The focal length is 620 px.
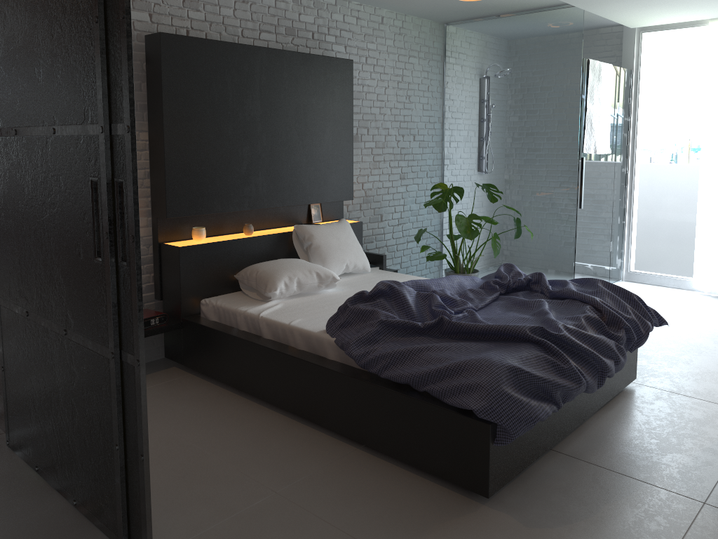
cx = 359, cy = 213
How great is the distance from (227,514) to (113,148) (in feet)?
4.67

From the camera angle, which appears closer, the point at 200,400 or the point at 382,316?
the point at 382,316

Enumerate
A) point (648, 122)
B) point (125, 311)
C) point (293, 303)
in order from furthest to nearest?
point (648, 122)
point (293, 303)
point (125, 311)

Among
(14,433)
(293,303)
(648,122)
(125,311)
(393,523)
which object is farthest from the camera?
(648,122)

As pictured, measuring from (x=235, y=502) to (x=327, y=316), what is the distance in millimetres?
1198

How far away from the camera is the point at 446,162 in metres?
6.20

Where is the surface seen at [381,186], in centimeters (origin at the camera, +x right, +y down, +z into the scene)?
(20, -25, 555)

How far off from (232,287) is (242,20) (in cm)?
184

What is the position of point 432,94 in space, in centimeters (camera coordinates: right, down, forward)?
(72, -116, 602)

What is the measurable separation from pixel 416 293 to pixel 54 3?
209 centimetres

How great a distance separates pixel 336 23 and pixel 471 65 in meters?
1.57

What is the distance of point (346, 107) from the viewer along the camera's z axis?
192 inches

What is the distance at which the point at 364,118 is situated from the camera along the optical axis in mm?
5312

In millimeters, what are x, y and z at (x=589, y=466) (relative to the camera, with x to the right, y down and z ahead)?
(1001, 1095, 2692)

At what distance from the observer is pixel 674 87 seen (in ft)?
19.3

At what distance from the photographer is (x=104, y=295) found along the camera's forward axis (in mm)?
2054

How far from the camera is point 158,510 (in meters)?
2.37

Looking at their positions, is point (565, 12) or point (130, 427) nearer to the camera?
point (130, 427)

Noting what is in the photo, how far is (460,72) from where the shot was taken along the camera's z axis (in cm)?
600

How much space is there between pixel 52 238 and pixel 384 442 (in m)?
1.61

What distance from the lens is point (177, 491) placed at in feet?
8.19

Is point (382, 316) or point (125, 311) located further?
point (382, 316)

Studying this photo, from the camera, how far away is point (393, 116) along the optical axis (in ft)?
18.4
